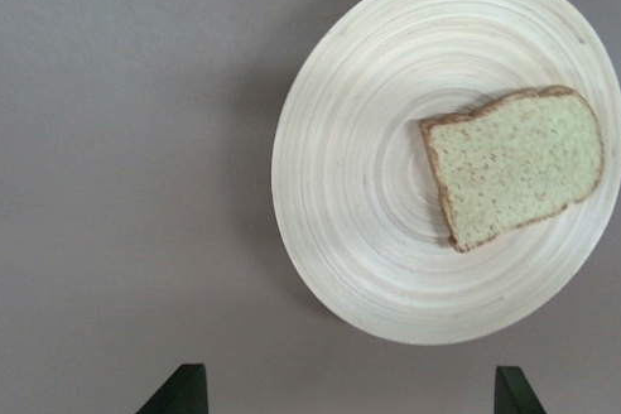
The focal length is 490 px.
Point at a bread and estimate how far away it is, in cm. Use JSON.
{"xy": [519, 159], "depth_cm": 40.6}
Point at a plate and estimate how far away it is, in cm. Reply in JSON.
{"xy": [443, 41], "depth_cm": 37.3}
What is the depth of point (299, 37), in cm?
36.4
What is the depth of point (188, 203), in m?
0.372
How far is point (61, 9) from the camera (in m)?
0.315
